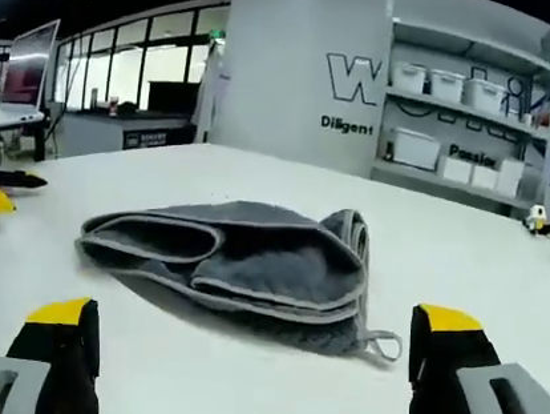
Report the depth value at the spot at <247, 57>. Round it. Approx. 2.6 meters.
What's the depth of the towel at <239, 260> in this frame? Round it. Approx. 0.3 meters.
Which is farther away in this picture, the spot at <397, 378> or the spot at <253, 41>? The spot at <253, 41>.
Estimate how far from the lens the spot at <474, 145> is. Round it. Approx. 2.1 meters.
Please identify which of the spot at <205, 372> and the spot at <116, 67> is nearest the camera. The spot at <205, 372>.
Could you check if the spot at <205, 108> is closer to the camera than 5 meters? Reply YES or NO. YES.
